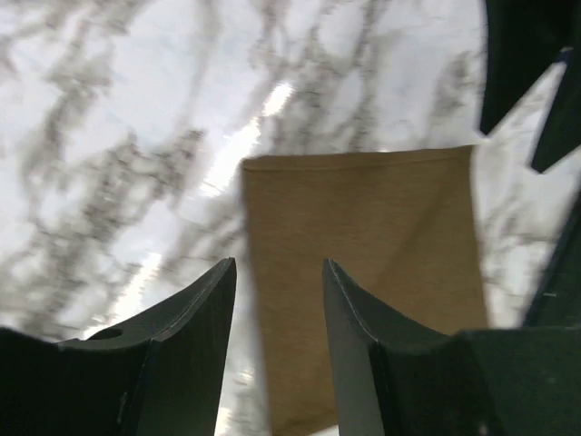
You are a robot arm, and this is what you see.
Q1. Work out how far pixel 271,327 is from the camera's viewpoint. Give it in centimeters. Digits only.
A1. 30.2

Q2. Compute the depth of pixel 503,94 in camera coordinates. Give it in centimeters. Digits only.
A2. 24.1

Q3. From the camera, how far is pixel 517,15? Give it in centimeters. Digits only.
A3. 20.9

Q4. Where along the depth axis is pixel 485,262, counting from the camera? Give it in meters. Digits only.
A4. 0.376

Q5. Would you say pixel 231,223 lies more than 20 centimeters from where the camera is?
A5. yes

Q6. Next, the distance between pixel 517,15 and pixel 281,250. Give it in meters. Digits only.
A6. 0.228

